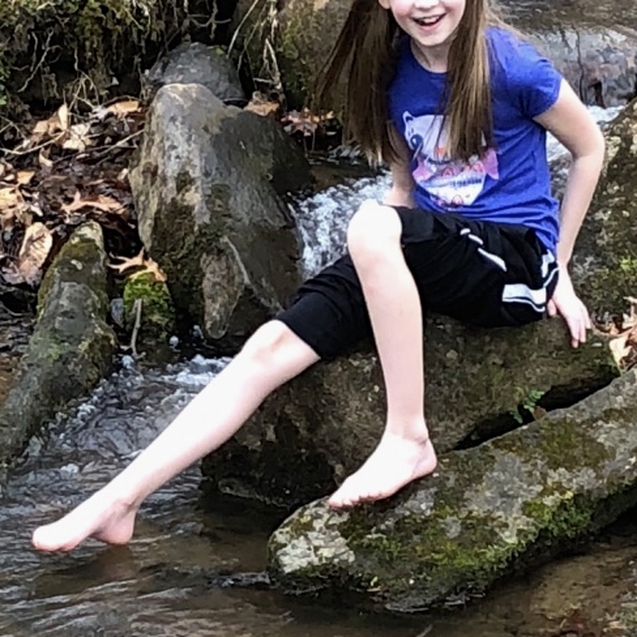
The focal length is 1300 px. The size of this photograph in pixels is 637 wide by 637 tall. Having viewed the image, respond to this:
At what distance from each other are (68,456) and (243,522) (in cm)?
76

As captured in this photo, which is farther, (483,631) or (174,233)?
(174,233)

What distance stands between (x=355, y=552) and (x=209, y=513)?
2.44 feet

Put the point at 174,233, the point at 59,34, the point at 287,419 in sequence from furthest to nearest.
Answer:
the point at 59,34
the point at 174,233
the point at 287,419

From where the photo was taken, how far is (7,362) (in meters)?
5.15

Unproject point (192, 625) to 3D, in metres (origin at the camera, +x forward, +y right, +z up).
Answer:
(3.62, -0.35, -0.86)

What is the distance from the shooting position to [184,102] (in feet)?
18.0

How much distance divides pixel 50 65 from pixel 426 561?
375 centimetres

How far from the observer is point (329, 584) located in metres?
3.69

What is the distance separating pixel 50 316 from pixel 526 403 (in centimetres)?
192

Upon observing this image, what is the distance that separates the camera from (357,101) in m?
4.04

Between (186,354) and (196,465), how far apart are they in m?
0.77

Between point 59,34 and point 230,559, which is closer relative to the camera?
point 230,559

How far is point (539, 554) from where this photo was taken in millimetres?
3799

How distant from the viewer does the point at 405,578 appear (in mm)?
3664

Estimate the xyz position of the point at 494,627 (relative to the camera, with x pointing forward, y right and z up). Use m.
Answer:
(3.57, 0.47, -0.83)

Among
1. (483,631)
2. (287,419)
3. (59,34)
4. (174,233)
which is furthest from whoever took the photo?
(59,34)

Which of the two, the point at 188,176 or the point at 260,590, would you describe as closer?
the point at 260,590

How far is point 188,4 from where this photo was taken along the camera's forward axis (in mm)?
6715

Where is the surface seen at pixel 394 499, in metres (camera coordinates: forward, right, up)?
(3.81, 0.22, -0.52)

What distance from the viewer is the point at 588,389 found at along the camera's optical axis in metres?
4.26

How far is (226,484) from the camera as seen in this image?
4.44 m

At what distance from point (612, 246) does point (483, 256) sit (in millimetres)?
1222
